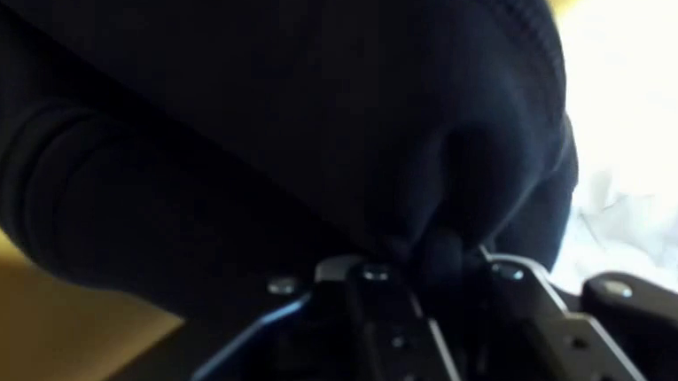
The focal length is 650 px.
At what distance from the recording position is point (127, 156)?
17.3 cm

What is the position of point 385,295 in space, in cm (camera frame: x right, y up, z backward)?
(0.8, -2.0, -12.2)

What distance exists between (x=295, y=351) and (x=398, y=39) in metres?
0.064

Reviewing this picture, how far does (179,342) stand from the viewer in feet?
0.343

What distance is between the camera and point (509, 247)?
0.163 metres

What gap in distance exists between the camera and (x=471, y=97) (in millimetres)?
132

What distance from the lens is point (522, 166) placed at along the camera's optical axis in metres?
0.140

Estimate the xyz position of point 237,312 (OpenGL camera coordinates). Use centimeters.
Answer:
(-1.8, -2.2, -11.4)

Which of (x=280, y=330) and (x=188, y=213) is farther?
(x=188, y=213)

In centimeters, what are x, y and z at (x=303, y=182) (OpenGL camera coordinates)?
(-0.9, 0.2, -15.4)

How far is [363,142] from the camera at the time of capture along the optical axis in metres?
0.139

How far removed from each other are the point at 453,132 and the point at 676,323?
0.174ft

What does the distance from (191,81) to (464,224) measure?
73 mm

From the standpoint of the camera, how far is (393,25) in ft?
0.426

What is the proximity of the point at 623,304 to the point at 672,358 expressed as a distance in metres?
0.012

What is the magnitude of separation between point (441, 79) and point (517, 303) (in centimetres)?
4.5

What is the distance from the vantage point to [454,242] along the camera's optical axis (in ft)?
0.475

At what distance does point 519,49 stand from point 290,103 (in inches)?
1.98

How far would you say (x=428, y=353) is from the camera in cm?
9.7
